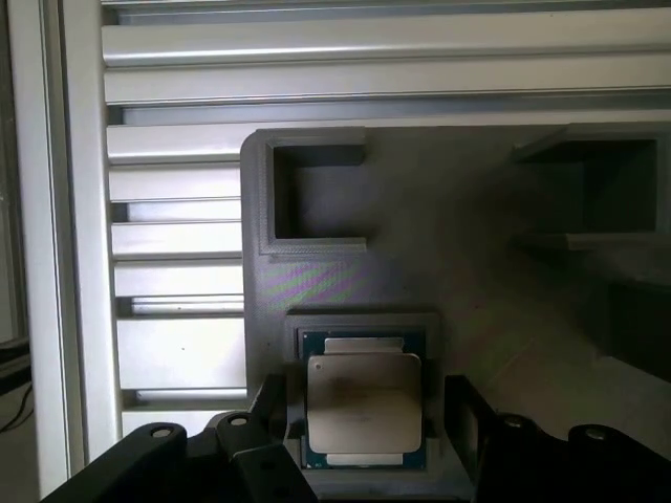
### At what distance from the camera does pixel (x=129, y=305) appear? Measure in inches. Leave out the unit.
6.8

### I want to know how far pixel (x=187, y=258) is from the camera. Measure in inches. Leave out the unit.
6.7

### Can you tell how far the slatted aluminium table at (x=179, y=263) is from the camera? Measure in inches. Leave out the unit.
6.7

### Depth estimate for pixel (x=646, y=213), please. Measure in inches. Leave out the unit.
5.0

### What's the depth to the matte grey moulded holder at (x=440, y=241)? Measure in inches. Leave out the unit.
6.3

### How far from the camera would you say pixel (x=222, y=193) is? Measure in inches. Leave out the unit.
6.6

### Estimate the true distance between pixel (x=609, y=406) and the matte grey moulded holder at (x=440, y=241). Measure in inches. Leave out the unit.
3.7

### what is distance between pixel (x=646, y=213) and the slatted aluminium table at (x=179, y=263)
Measure in inches. Leave out the unit.
6.6

